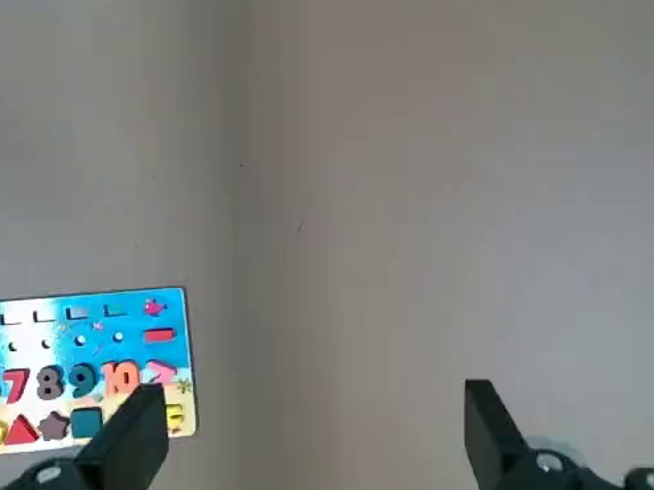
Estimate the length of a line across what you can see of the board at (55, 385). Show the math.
Physical size ~ 18.0 cm
Edge pixels: (47, 297), (61, 447)
Apparent size = sqrt((61 - 47)**2 + (447 - 297)**2) = 151 px
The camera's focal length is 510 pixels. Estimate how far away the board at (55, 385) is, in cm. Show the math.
Distance = focal length * physical size / apparent size = 510 * 18.0 / 151 = 60.8 cm
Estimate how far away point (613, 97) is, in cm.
61.8
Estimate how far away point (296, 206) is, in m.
0.607
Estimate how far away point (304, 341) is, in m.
0.613
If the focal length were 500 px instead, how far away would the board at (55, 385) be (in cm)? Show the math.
Distance = focal length * physical size / apparent size = 500 * 18.0 / 151 = 59.6 cm
